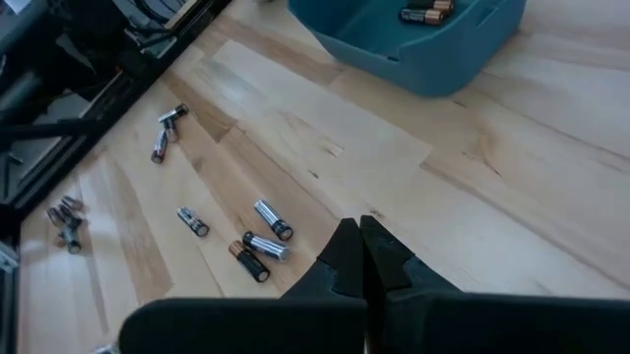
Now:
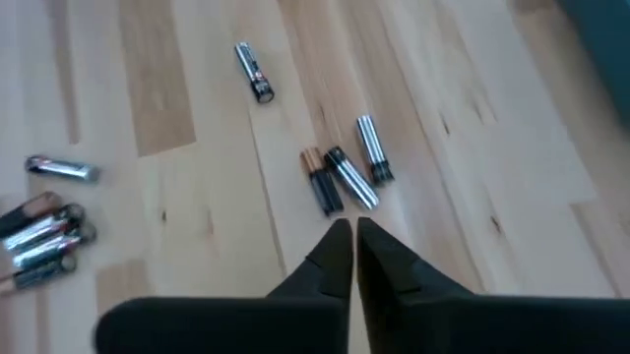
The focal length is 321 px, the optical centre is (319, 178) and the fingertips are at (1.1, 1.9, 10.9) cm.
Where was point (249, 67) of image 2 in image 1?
[187, 219]
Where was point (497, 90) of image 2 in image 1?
[337, 132]
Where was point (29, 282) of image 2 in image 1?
out of view
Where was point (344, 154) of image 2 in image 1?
[253, 233]
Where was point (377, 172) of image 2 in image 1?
[275, 230]
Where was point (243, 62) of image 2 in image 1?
[183, 218]
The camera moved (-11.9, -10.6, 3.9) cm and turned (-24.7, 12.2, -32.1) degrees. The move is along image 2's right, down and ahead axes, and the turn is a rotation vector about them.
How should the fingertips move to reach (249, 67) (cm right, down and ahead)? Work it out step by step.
Same point in image 1: (187, 219)
Lens distortion: small
Without the rotation = (187, 219) rotated by (24.7, -12.2, 32.1) degrees = (124, -39)
Shift in x = 124 - 249 = -125 px
Pixels from centre = 124 - 319 = -195 px
Depth = (focal length × move right - pixels from centre × move ahead) / shift = (321 × (-11.9) - (-195) × 3.9) / (-125) = (-3819.9 - (-760.5)) / (-125) = -3059.4 / (-125) = 24.5 cm
Right of the camera = (x - centre x) × depth / focal length = (249 - 319) × 24.5 / 321 = -5.3 cm
Down from the camera = (y - centre y) × depth / focal length = (67 - 178) × 24.5 / 321 = -8.5 cm
Offset = (right, down, depth) - fingertips = (-5.3, -8.5, 24.5) - (1.1, 1.9, 10.9) = (-6.4, -10.4, 13.6) cm
Would closing now pinch that exact spot? no
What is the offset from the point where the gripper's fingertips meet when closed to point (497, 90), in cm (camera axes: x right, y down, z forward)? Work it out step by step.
Same point in image 1: (337, 132)
Lens distortion: small
Without the rotation = (337, 132) rotated by (24.7, -12.2, 32.1) degrees = (337, -21)
Shift in x = 337 - 497 = -160 px
Pixels from centre = 337 - 319 = 18 px
Depth = (focal length × move right - pixels from centre × move ahead) / shift = (321 × (-11.9) - 18 × 3.9) / (-160) = (-3819.9 - 70.2) / (-160) = -3890.1 / (-160) = 24.3 cm
Right of the camera = (x - centre x) × depth / focal length = (497 - 319) × 24.3 / 321 = 13.5 cm
Down from the camera = (y - centre y) × depth / focal length = (90 - 178) × 24.3 / 321 = -6.7 cm
Offset = (right, down, depth) - fingertips = (13.5, -6.7, 24.3) - (1.1, 1.9, 10.9) = (12.4, -8.6, 13.4) cm
Would closing now pinch that exact spot? no
